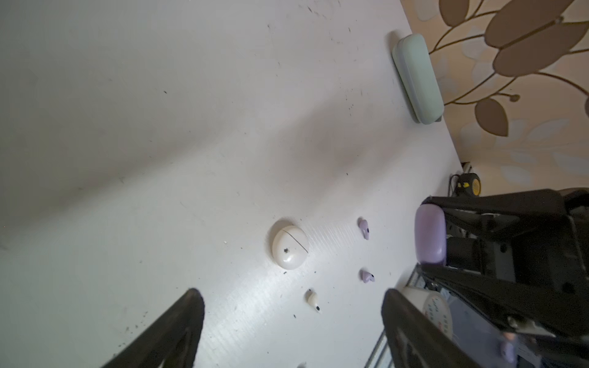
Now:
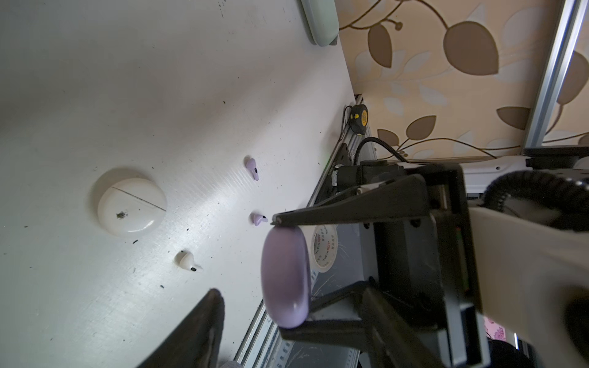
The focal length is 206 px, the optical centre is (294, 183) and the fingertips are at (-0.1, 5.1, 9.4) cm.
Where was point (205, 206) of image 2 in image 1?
[328, 255]
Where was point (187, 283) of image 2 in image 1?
[310, 319]
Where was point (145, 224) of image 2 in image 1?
[295, 260]
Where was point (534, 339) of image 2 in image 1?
out of view
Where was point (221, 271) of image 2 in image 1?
[334, 319]
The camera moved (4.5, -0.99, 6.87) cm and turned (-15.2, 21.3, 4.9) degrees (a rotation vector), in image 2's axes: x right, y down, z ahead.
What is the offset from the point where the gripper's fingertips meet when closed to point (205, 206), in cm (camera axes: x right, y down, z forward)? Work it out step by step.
In image 1: (328, 255)
Lens distortion: small
Corrected for the turn = (328, 255) rotated by (15.2, -21.3, -4.9) degrees = (254, 198)
Disparity in x = 254 - 205 = 49 px
Pixels from centre = 254 - 294 = -40 px
Depth = (focal length * move right - pixels from centre * move ahead) / disparity = (206 * 4.5 - (-40) * 6.87) / 49 = (927 - (-274.8)) / 49 = 1201.8 / 49 = 24.5 cm
Right of the camera ≈ -10.6 cm
Down from the camera ≈ 2.5 cm
From the fingertips = (right, down, depth) - fingertips = (-10.6, 2.5, 24.5) - (-0.1, 5.1, 9.4) = (-10.5, -2.6, 15.1) cm
Between the fingers? no
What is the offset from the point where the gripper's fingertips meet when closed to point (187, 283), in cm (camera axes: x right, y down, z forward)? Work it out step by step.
In image 1: (310, 319)
Lens distortion: small
Corrected for the turn = (310, 319) rotated by (15.2, -21.3, -4.9) degrees = (243, 255)
Disparity in x = 243 - 187 = 56 px
Pixels from centre = 243 - 294 = -51 px
Depth = (focal length * move right - pixels from centre * move ahead) / disparity = (206 * 4.5 - (-51) * 6.87) / 56 = (927 - (-350.37)) / 56 = 1277.37 / 56 = 22.8 cm
Right of the camera ≈ -11.8 cm
Down from the camera ≈ 10.4 cm
From the fingertips = (right, down, depth) - fingertips = (-11.8, 10.4, 22.8) - (-0.1, 5.1, 9.4) = (-11.7, 5.3, 13.4) cm
Between the fingers? no
